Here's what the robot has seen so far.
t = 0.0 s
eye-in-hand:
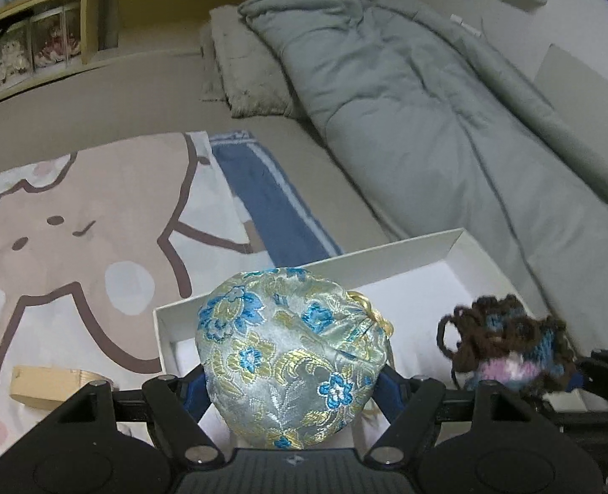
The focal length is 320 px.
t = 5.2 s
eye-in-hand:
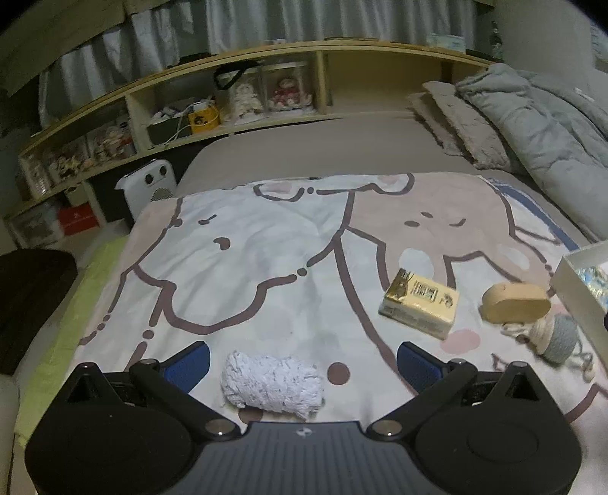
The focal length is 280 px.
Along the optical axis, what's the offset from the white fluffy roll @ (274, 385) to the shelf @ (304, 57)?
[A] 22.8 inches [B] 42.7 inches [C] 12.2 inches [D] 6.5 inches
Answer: [A]
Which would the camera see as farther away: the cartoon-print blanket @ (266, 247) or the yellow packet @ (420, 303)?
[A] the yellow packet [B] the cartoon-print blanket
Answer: [B]
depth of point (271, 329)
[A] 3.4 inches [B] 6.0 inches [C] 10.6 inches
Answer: [C]
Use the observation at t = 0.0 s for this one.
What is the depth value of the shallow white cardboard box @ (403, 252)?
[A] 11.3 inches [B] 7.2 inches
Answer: [A]
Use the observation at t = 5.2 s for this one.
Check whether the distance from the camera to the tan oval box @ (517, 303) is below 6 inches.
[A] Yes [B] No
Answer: [B]
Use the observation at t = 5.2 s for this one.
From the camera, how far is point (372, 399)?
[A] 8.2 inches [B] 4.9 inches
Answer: [A]
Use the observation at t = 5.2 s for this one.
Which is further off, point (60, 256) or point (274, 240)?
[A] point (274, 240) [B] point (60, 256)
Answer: [B]
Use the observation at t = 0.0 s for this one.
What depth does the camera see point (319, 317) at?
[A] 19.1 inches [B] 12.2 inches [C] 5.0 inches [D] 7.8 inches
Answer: [C]
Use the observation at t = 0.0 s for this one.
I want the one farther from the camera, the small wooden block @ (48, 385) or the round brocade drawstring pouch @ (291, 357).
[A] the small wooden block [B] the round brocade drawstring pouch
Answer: [A]
